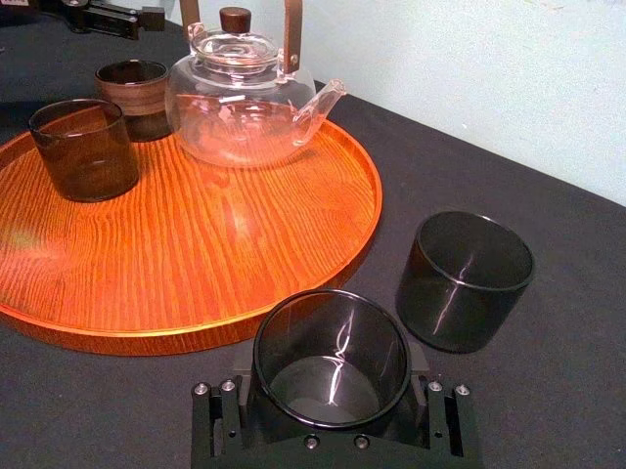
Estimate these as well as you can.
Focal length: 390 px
Is the spot at (x=62, y=281) further back in the scene than the spot at (x=135, y=31)? True or false? Answer: false
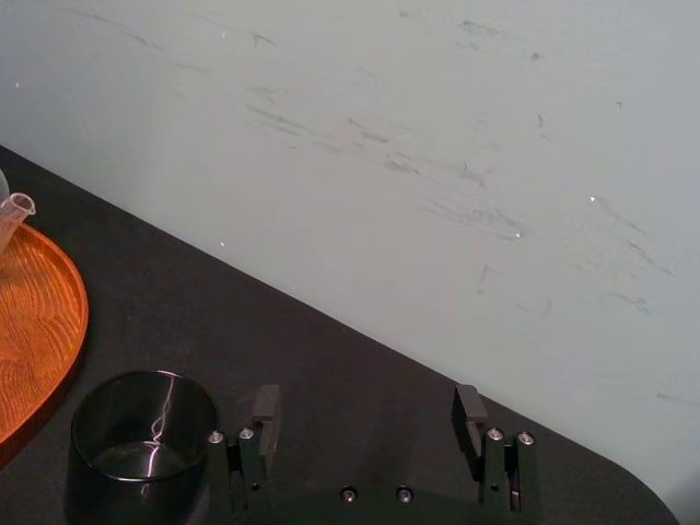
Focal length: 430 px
Is the spot at (x=606, y=189) further back in the scene than the spot at (x=288, y=166)? True or false? Answer: false
